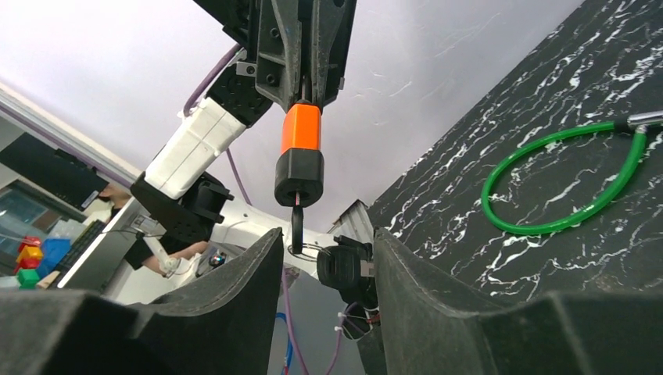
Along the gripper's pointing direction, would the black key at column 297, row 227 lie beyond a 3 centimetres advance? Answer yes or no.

no

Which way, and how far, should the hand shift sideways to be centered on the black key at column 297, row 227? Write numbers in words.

one centimetre left

